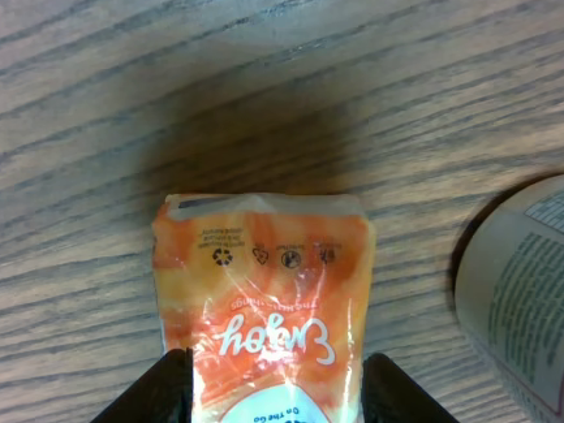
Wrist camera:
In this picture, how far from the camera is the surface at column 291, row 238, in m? About 0.085 meters
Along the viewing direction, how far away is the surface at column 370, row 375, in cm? About 8.7 centimeters
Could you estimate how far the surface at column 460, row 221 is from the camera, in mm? About 125 millimeters
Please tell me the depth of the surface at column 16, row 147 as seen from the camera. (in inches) About 4.3 inches
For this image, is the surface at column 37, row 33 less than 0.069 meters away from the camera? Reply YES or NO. NO
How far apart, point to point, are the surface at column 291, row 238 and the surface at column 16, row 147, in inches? About 3.1 inches
